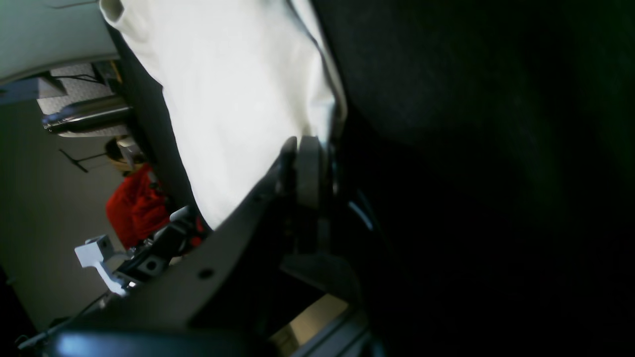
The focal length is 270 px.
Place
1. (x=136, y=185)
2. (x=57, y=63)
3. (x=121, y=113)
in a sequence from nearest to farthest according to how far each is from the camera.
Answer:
(x=57, y=63)
(x=121, y=113)
(x=136, y=185)

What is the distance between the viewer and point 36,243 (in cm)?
252.8

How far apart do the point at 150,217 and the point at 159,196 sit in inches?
5.21

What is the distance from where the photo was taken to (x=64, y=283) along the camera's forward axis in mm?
2614

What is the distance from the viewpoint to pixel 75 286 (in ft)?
8.675

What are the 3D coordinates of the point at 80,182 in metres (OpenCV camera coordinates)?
(-2.341, 0.038, 2.652)

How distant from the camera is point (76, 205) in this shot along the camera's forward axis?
264.1 centimetres

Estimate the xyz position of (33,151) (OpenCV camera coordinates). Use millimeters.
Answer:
(-2663, -256, 2499)

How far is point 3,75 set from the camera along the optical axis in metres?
0.467

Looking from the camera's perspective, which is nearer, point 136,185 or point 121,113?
point 121,113

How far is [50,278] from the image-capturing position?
8.442 ft

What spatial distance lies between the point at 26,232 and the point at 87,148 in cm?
94.0

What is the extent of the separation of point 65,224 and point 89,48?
300.2 cm

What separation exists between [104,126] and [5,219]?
9.160 feet

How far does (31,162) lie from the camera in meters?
2.499

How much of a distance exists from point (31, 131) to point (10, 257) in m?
1.190

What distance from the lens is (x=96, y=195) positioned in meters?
2.711

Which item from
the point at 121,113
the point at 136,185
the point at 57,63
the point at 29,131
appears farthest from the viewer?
the point at 29,131

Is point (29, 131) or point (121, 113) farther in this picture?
point (29, 131)

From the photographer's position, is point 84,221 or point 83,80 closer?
point 83,80

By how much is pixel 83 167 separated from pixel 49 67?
2844mm

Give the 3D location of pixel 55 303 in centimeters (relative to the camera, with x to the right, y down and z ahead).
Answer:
(-255.3, 120.7, 259.3)

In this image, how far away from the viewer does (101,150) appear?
8.911 ft
